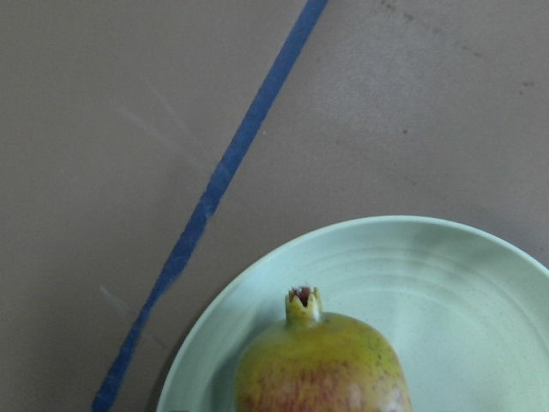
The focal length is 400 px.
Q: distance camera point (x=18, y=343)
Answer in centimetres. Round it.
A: 20 centimetres
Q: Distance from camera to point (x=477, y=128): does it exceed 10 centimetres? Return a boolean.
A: True
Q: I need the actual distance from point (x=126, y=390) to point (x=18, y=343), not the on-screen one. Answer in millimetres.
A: 61 millimetres
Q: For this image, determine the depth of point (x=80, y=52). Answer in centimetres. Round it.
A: 21 centimetres
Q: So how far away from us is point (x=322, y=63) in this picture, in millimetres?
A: 217 millimetres
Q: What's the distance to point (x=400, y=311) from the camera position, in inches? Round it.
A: 8 inches
